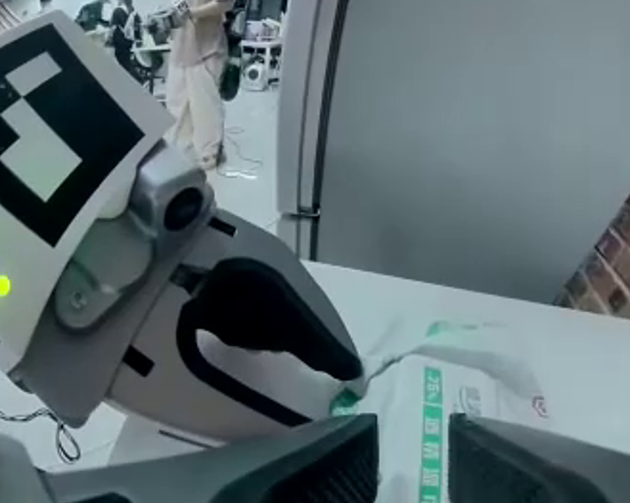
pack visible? yes
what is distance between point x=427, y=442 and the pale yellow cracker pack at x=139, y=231 no pale yellow cracker pack in view
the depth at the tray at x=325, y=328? not in view
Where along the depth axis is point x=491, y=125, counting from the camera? about 30.9 centimeters
